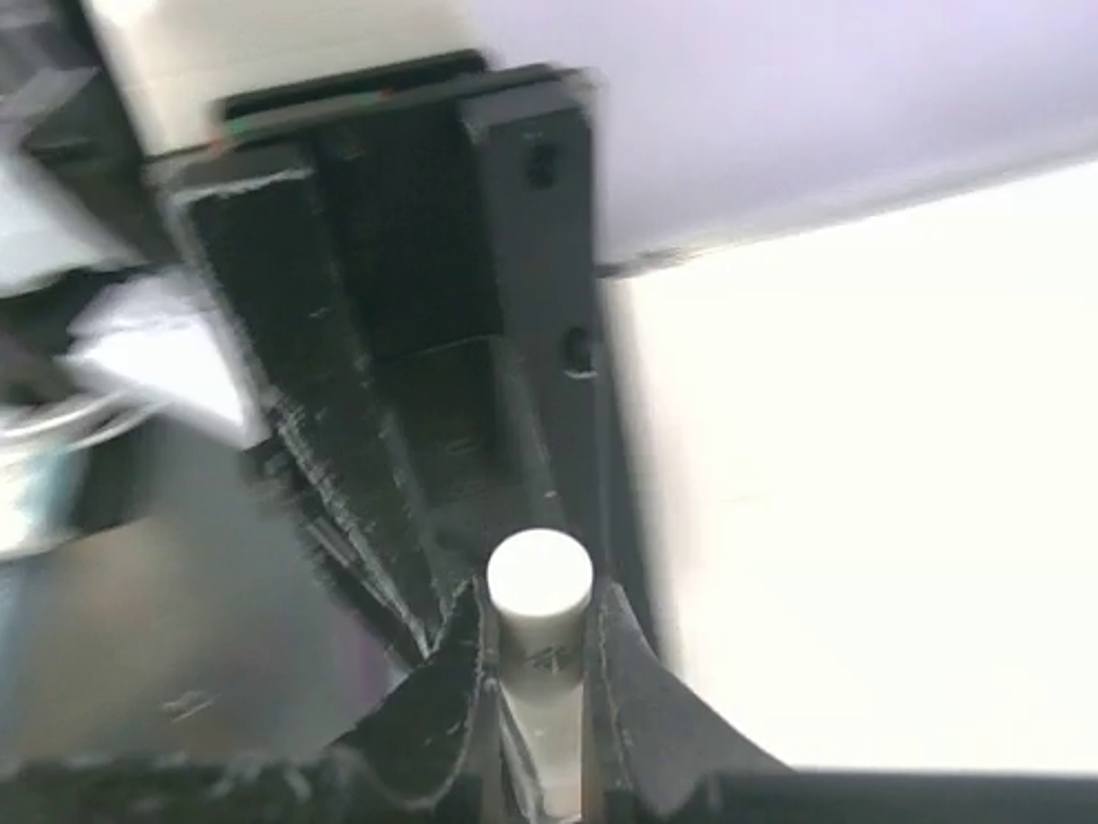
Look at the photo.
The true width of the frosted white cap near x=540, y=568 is 0.6in.
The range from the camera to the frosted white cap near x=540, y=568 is 5.2in.
